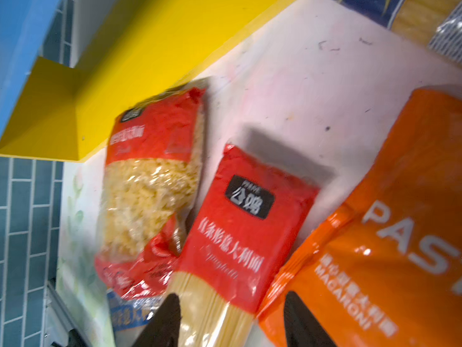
the orange macaroni bag at pixel (x=404, y=274) horizontal offset from tool tip (m; count left as positive)	-0.092
remaining stroke from the jaw tips to the orange macaroni bag at pixel (x=404, y=274) (m)	0.016
